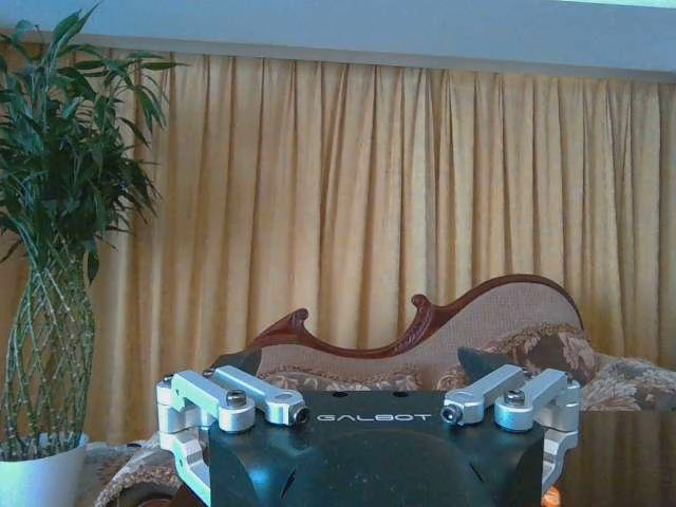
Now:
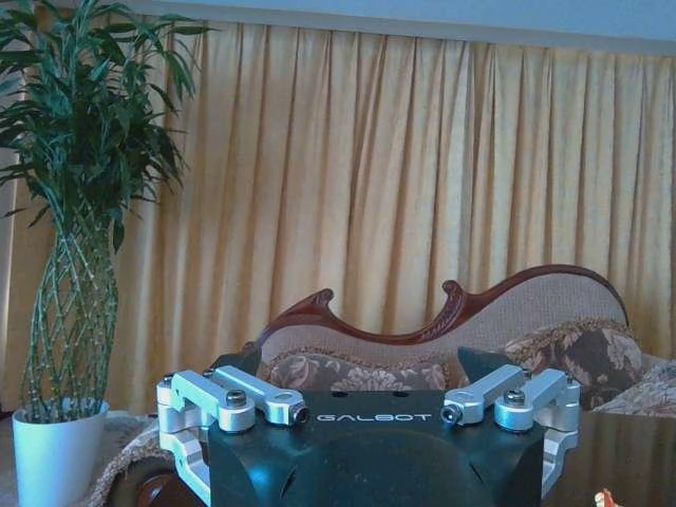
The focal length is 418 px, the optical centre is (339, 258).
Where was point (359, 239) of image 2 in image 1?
[331, 258]
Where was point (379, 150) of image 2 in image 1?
[346, 172]
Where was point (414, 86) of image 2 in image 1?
[376, 111]
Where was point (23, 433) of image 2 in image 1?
[2, 471]
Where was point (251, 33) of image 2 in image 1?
[218, 65]
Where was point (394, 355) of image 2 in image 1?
[369, 369]
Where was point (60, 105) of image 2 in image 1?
[32, 142]
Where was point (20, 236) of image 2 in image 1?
out of view
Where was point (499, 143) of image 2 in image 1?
[457, 161]
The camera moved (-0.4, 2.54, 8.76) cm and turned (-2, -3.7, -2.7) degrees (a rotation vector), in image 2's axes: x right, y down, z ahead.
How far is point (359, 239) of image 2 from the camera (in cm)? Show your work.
In image 1: (331, 258)
Lens distortion: small
Corrected for the turn = (331, 258) rotated by (2, 3.7, 2.7) degrees = (358, 244)
Shift in y = 244 - 239 = 5 px, too small to triangulate
Estimated depth ≈ 241.4 cm
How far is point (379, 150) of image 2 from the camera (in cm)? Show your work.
In image 1: (346, 172)
Lens distortion: small
Corrected for the turn = (346, 172) rotated by (2, 3.7, 2.7) degrees = (378, 157)
Shift in y = 157 - 150 = 7 px, too small to triangulate
Estimated depth ≈ 241.8 cm
